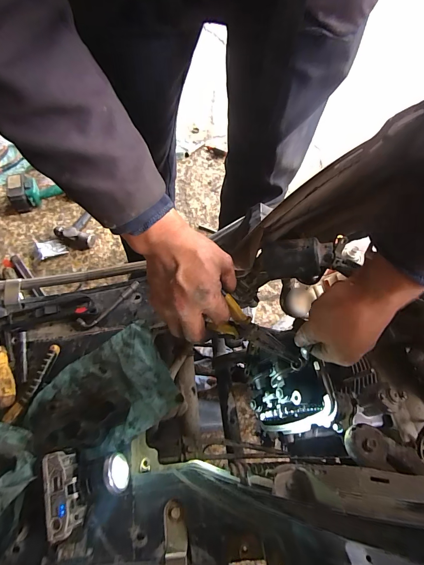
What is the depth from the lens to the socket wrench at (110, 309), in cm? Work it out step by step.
Opposite edges: (78, 325), (140, 284)
Real span parallel to the image plane: about 11.9 cm
Apparent span = sqrt((140 - 78)^2 + (325 - 284)^2) = 74 px
Focal length: about 310 px
Distance from the camera = focal length * real span / apparent span = 310 * 11.9 / 74 = 49.9 cm
